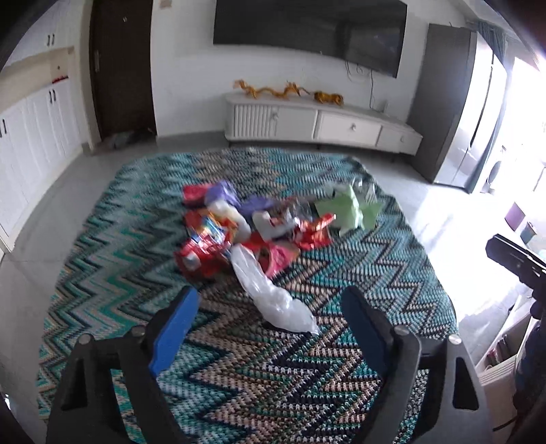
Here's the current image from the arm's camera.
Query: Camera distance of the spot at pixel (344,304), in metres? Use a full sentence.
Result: From the viewpoint of this photo, the spot at pixel (344,304) is 0.103 m away.
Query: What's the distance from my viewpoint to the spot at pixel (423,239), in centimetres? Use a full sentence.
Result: From the viewpoint of this photo, the spot at pixel (423,239) is 102.1 cm away.
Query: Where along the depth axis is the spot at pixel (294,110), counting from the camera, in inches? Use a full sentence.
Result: From the lens, the spot at pixel (294,110) is about 49.9 in away.
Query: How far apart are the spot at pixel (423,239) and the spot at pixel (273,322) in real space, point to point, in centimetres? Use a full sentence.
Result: Going straight from the spot at pixel (423,239) to the spot at pixel (273,322) covers 124.4 cm.
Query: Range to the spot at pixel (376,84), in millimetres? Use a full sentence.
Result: The spot at pixel (376,84) has a depth from the camera of 1401 mm.
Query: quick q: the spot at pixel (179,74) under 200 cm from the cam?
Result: Yes
